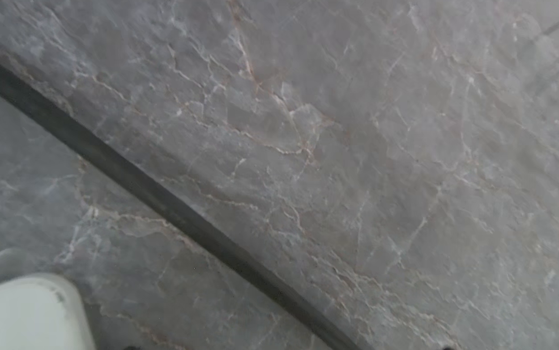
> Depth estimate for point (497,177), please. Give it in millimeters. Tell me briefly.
Point (497,177) sits 155 mm from the camera.
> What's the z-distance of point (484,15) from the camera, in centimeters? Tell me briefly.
The distance between the lens and point (484,15) is 16.8 cm.
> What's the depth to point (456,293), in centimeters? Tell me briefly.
The distance from the camera to point (456,293) is 13.8 cm.
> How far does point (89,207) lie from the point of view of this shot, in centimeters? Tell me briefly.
From the viewpoint of this photo, point (89,207) is 9.8 cm away.
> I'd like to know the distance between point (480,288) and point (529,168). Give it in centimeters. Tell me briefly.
Straight-line distance, point (480,288) to point (529,168): 7.3 cm.
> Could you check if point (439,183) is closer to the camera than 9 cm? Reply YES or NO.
NO
